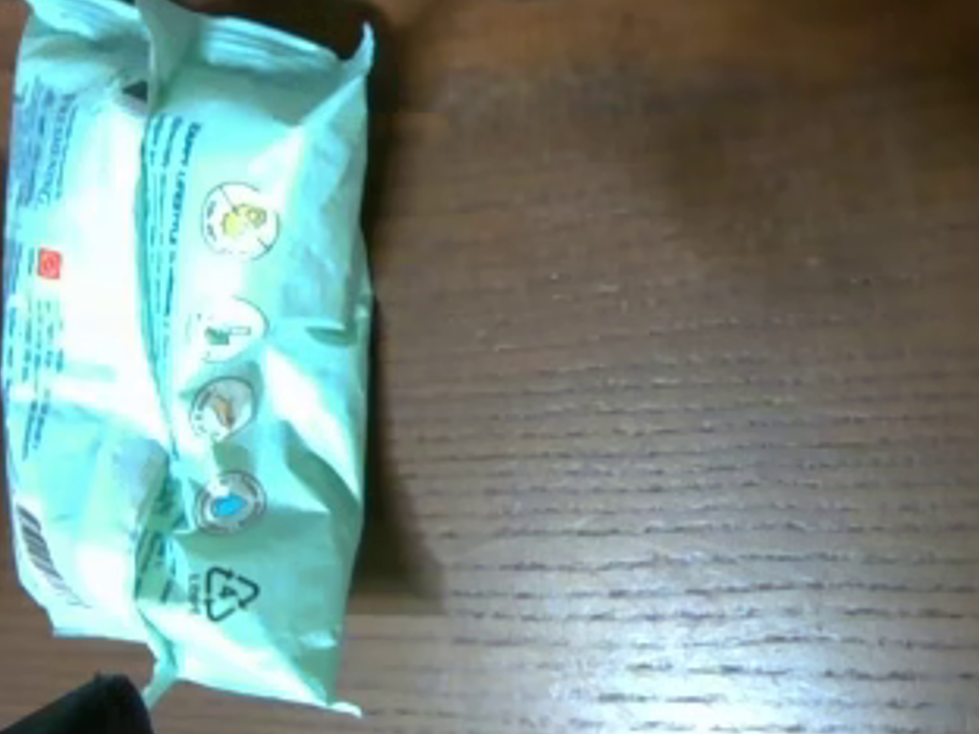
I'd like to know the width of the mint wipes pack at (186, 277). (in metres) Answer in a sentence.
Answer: The mint wipes pack at (186, 277) is approximately 0.065 metres in width.
